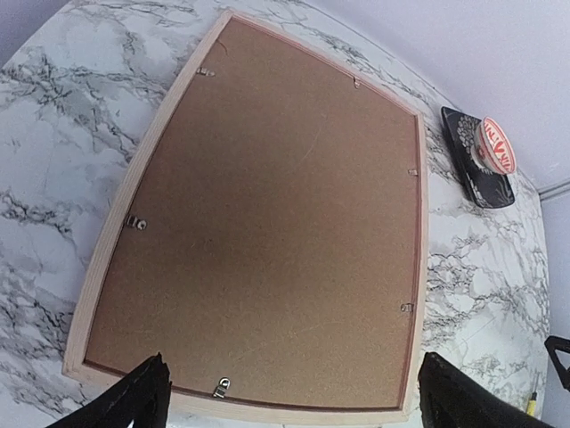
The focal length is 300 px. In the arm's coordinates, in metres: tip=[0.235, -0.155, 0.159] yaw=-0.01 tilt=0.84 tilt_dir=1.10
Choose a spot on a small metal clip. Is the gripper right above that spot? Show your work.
Small metal clip: at (223, 387)
Going straight down, the gripper lands at: (211, 337)
Error right in the image ~ 0.008 m
Error up in the image ~ -0.042 m
Image right, in the arm's axes = (cos(yaw), sin(yaw)) = (cos(-0.01), sin(-0.01)) = (1.000, -0.010)
Image up, in the arm's axes = (-sin(yaw), cos(yaw)) = (0.010, 1.000)
Move = error right * image right + error up * image up = 0.008 * (1.000, -0.010) + (-0.042) * (0.010, 1.000) = (0.008, -0.042) m
New position = tip + move = (0.235, -0.155) + (0.008, -0.042) = (0.243, -0.197) m
Distance to move = sqrt(0.008**2 + (-0.042)**2) = 0.043 m
Lined up (within 0.02 m)? 0.043 >= 0.02, so no
